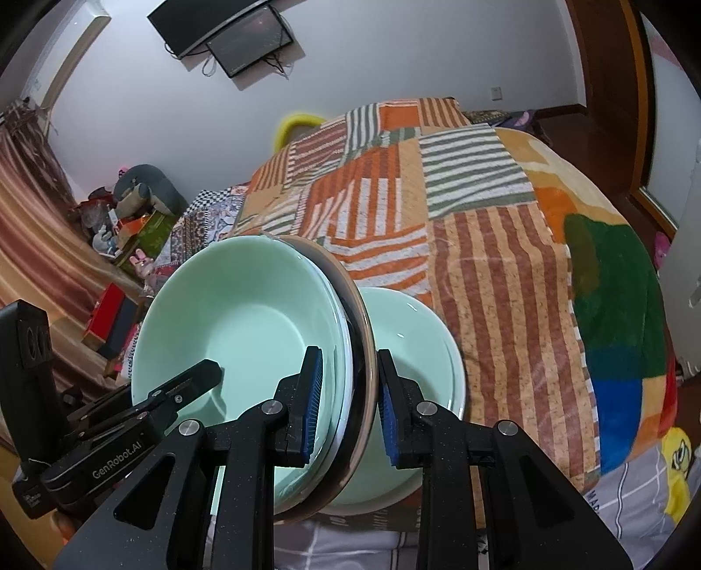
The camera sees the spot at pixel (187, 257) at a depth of 923 mm.
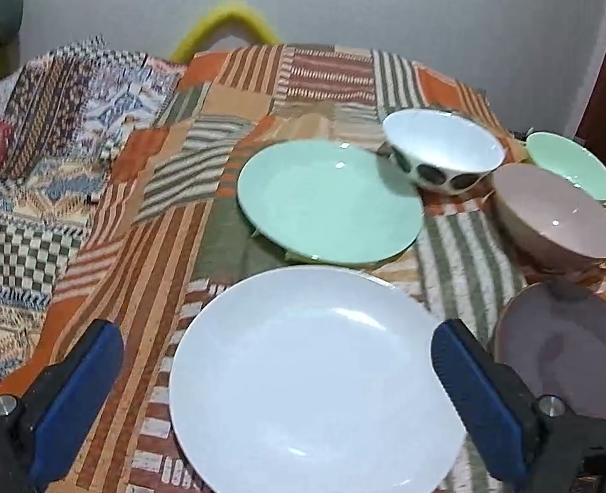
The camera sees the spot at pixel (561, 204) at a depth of 367 mm.
